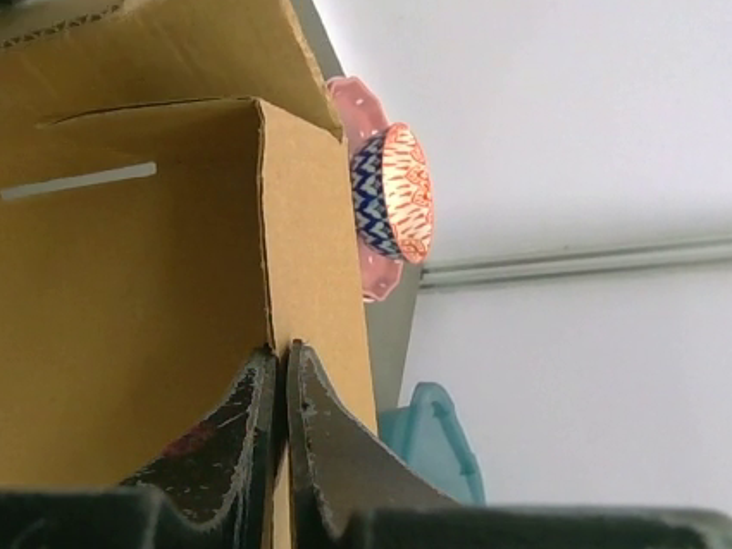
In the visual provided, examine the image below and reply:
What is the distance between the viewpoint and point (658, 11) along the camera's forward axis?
61.2 centimetres

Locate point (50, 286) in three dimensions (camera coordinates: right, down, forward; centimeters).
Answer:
(-10.3, 0.4, 21.1)

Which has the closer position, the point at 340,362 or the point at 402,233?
the point at 340,362

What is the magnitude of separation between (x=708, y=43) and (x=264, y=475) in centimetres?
67.5

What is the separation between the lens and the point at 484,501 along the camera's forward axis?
2.210ft

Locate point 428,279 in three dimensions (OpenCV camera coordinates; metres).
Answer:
(0.080, 0.007, 0.910)

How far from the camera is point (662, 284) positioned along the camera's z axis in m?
0.801

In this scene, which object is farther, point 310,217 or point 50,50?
point 310,217

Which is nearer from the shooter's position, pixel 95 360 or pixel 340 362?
pixel 340 362

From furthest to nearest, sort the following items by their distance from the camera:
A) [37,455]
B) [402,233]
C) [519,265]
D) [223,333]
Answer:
[519,265] > [402,233] > [37,455] > [223,333]

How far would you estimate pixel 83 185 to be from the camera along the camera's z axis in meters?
0.205

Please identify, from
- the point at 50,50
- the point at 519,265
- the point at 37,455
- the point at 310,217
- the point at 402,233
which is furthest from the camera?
the point at 519,265

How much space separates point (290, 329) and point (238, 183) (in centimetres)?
6.5

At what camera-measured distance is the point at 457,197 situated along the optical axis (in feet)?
2.677

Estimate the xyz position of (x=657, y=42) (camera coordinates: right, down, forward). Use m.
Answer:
(0.263, -0.211, 0.634)

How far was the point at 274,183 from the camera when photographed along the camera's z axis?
147mm

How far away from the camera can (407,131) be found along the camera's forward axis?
1.917 feet

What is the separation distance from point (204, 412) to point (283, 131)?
87 mm

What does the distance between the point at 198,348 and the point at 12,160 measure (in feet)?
0.258

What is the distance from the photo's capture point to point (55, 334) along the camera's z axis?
21.0cm

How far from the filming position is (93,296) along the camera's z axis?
20.6cm

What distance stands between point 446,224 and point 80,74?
2.376 ft

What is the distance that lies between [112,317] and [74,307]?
0.049ft
